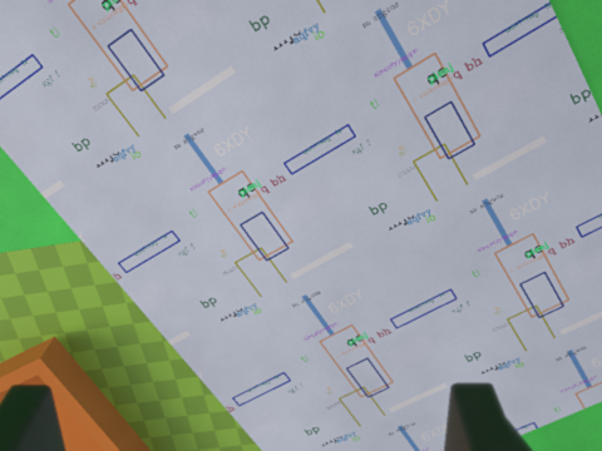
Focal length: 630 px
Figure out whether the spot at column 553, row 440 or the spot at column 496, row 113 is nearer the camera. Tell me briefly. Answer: The spot at column 496, row 113 is nearer.
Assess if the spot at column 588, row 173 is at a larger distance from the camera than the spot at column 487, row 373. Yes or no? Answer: No.
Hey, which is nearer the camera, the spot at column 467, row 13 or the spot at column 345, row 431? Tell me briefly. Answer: The spot at column 467, row 13.
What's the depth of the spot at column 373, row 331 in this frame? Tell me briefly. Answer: The depth is 0.288 metres.
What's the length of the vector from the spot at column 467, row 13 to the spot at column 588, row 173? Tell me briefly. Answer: Around 0.083 metres, point to point.
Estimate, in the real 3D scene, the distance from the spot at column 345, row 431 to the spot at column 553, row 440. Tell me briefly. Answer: 0.103 metres or so.
